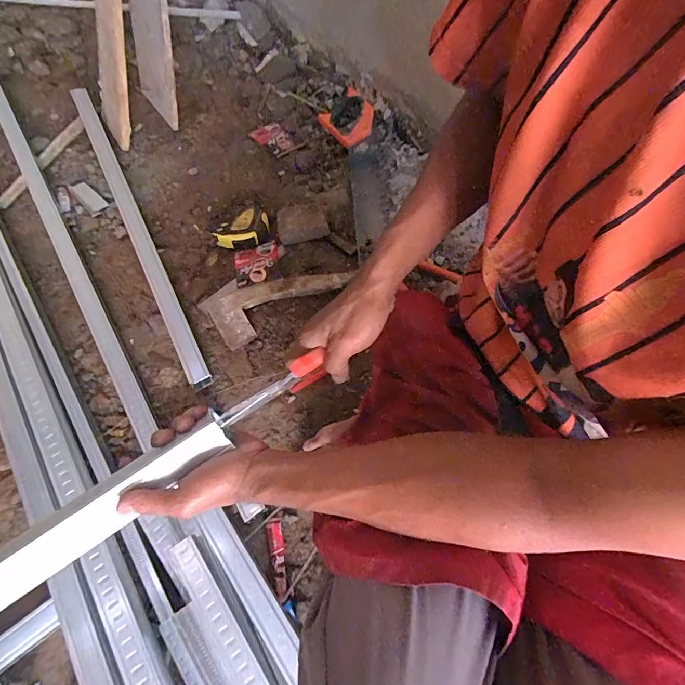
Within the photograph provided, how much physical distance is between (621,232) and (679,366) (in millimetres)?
68

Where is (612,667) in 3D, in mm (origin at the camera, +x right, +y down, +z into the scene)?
(180, 216, 266)

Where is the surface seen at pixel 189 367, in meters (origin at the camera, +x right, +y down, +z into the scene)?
(-0.259, 0.042, 0.674)

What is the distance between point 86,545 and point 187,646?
9.97 inches

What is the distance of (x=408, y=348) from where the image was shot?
0.420m

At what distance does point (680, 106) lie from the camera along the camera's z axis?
155 millimetres

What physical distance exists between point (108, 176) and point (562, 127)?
876mm

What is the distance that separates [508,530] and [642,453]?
0.290ft

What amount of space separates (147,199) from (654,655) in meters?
1.019

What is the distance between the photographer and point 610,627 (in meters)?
0.282

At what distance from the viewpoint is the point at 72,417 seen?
0.622 metres

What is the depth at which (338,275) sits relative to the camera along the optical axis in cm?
73.1

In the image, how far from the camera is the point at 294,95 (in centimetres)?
100.8

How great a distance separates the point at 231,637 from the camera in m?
0.491

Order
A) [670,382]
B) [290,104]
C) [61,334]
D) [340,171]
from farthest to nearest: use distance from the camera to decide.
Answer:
1. [290,104]
2. [340,171]
3. [61,334]
4. [670,382]

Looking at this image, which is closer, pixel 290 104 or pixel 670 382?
pixel 670 382

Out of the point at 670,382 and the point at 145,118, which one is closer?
the point at 670,382

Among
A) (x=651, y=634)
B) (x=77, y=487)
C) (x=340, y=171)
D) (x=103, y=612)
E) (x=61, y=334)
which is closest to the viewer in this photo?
(x=651, y=634)

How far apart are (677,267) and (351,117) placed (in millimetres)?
908

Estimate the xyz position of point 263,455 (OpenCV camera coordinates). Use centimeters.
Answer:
(-7.0, 10.0, 35.6)

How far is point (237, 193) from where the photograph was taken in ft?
2.982

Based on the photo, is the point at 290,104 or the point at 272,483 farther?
the point at 290,104

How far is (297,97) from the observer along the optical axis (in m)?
1.008
